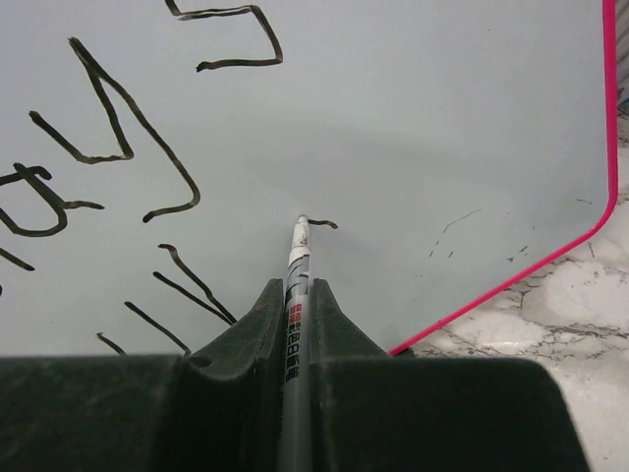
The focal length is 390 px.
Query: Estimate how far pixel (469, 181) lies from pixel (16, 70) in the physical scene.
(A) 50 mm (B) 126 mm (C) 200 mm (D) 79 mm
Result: C
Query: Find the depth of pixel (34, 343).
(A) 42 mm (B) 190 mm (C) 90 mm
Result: B
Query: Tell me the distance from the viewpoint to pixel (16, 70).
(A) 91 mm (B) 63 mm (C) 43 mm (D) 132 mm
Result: D
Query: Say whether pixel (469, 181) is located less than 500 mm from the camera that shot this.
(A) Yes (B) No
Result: A
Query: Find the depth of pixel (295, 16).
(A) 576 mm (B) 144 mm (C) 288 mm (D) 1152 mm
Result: B
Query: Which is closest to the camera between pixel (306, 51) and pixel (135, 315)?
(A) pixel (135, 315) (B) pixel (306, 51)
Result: B
